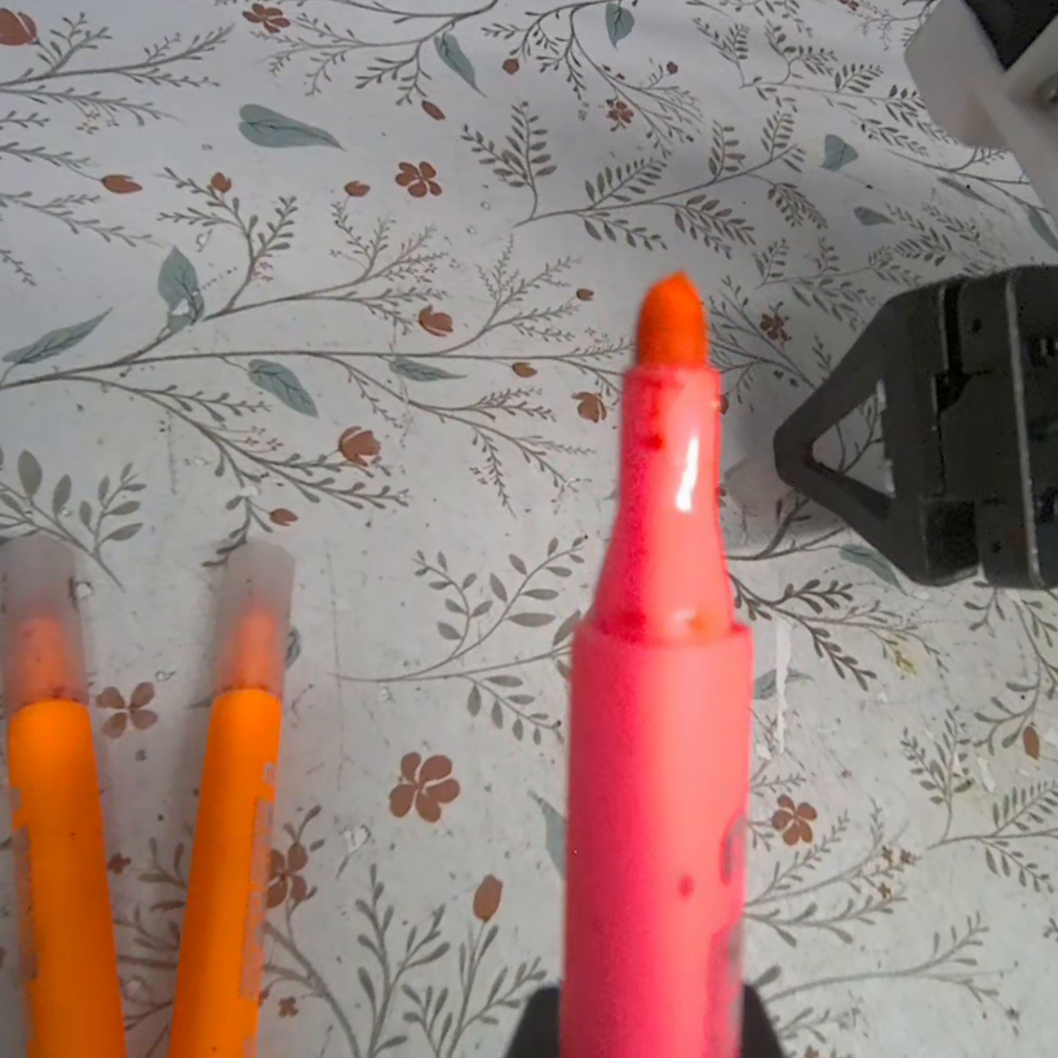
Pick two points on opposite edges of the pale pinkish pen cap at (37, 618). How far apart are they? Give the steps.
True size ≈ 3.5 cm
Edge pixels: (29, 536), (45, 699)
Size in pixels = √((45 - 29)² + (699 - 536)²) = 164 px
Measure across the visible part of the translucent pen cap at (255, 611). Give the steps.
True size ≈ 3.5 cm
Edge pixels: (249, 688), (261, 541)
Size in pixels = √((261 - 249)² + (688 - 541)²) = 147 px
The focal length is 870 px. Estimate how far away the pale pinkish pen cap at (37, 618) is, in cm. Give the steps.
Depth = focal length × true size / size in pixels = 870 × 3.5 / 164 = 18.6 cm
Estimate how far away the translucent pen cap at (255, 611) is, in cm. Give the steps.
Depth = focal length × true size / size in pixels = 870 × 3.5 / 147 = 20.7 cm
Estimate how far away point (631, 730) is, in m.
0.065
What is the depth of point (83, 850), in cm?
17.1
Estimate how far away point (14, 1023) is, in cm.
16.5
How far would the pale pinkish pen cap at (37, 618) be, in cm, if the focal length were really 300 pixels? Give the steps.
Depth = focal length × true size / size in pixels = 300 × 3.5 / 164 = 6.4 cm
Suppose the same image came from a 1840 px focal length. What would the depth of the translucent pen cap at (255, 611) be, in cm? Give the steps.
Depth = focal length × true size / size in pixels = 1840 × 3.5 / 147 = 43.8 cm
